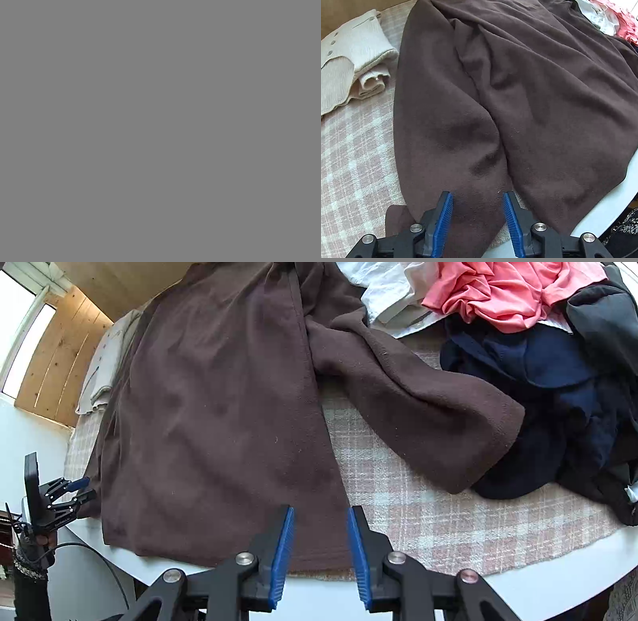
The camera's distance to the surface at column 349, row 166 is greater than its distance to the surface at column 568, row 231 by 2cm.
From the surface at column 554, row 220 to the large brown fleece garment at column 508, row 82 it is 16cm.
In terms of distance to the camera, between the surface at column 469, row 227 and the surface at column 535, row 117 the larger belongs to the surface at column 535, row 117.
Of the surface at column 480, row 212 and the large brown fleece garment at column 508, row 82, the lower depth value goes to the surface at column 480, row 212.
